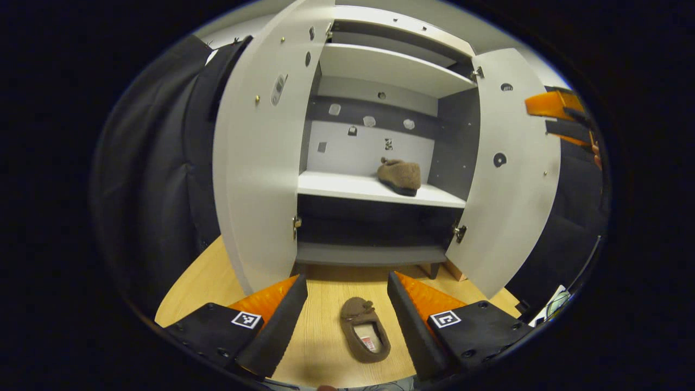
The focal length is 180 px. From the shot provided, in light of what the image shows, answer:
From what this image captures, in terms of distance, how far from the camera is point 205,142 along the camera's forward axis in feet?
1.907

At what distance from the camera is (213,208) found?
772 millimetres
